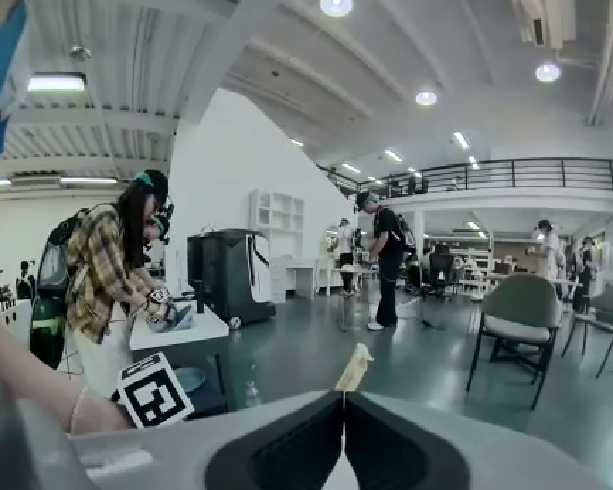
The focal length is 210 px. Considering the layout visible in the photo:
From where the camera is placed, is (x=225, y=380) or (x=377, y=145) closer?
(x=225, y=380)

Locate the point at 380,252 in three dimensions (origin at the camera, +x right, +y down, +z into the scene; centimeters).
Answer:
(78.7, 7.0, 220.7)

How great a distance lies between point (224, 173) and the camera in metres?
3.346

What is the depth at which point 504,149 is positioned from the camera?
404.1 centimetres

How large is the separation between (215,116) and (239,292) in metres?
2.821

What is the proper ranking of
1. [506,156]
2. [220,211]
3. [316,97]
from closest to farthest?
[220,211] → [506,156] → [316,97]

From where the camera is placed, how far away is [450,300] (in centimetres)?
370.5

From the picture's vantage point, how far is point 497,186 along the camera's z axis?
165.96 inches

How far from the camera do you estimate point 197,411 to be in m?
0.750

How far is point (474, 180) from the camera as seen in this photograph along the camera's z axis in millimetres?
4842

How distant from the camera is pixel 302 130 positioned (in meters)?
8.096

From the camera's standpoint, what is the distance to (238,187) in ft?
11.586

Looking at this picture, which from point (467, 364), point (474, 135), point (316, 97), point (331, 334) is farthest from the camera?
point (316, 97)

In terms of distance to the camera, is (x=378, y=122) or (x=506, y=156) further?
(x=378, y=122)

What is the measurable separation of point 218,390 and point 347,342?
1279 millimetres

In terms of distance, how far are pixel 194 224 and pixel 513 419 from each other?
3.753 metres

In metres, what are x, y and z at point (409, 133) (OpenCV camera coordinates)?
(3.199, -3.779, 6.259)

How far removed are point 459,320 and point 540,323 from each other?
6.903 ft

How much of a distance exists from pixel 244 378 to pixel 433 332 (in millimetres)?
2028

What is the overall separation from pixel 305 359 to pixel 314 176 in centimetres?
389.4

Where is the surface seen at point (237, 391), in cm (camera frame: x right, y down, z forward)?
(-44.4, 83.6, 107.3)

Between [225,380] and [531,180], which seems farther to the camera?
[531,180]

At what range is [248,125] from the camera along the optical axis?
3.647 m
